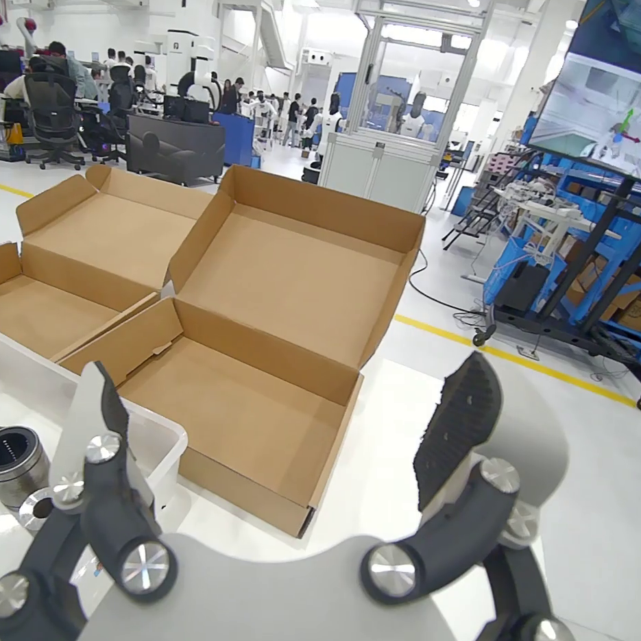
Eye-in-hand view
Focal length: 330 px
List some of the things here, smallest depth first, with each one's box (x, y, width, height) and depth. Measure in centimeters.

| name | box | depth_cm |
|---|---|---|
| silver metal washer | [367, 544, 49, 54] | 5.6 |
| silver metal washer | [120, 542, 50, 52] | 5.6 |
| silver metal washer | [480, 458, 40, 36] | 7.4 |
| silver metal washer | [52, 470, 32, 36] | 7.9 |
| silver metal washer | [85, 432, 36, 32] | 8.5 |
| metal cylindrical bearing | [19, 486, 35, 47] | 26.5 |
| open brown cardboard box | [62, 167, 362, 368] | 49.1 |
| open brown cardboard box | [16, 165, 196, 138] | 62.1 |
| black office chair | [25, 71, 60, 99] | 296.6 |
| black office chair | [81, 64, 55, 99] | 340.3 |

